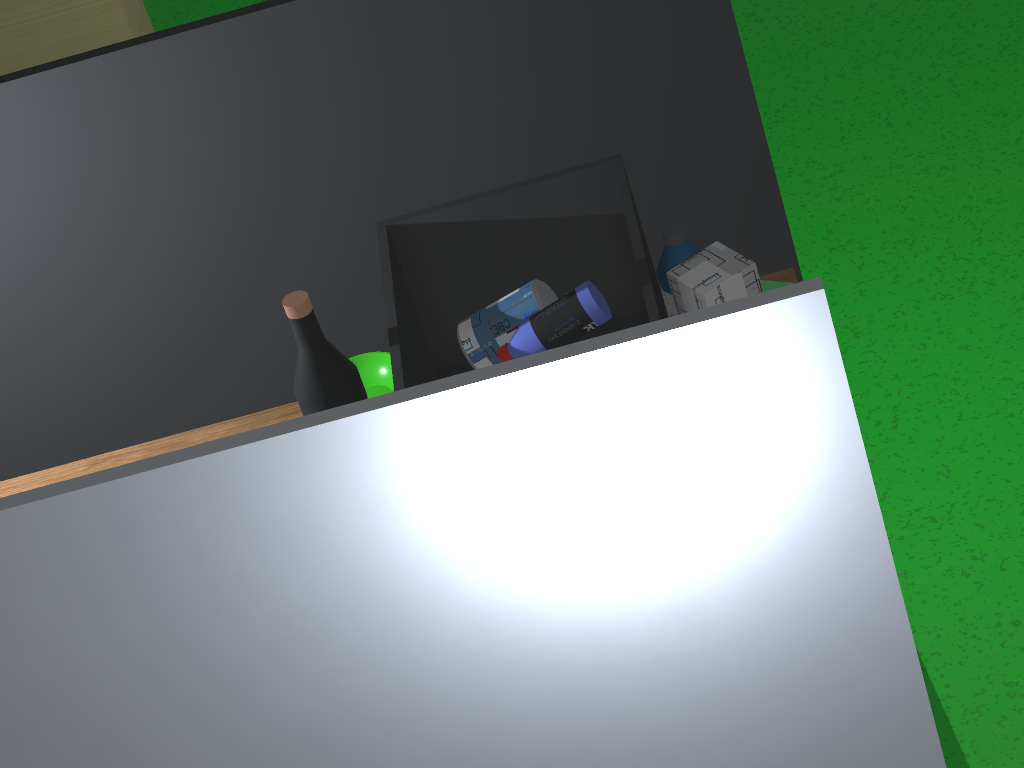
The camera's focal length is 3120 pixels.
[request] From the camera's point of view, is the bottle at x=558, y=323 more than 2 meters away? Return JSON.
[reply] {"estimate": true}
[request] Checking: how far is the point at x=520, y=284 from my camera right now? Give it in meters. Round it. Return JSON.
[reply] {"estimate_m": 3.7}
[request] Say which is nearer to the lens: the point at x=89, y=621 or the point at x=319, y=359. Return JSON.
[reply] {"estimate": "point at x=89, y=621"}
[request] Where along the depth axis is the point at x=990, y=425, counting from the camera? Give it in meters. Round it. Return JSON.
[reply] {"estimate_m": 4.4}
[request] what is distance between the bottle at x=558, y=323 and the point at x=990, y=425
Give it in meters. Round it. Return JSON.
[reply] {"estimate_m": 1.2}
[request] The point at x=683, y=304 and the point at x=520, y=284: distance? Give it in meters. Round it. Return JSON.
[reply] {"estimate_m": 0.3}
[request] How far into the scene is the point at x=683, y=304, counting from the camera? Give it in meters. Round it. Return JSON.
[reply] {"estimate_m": 3.5}
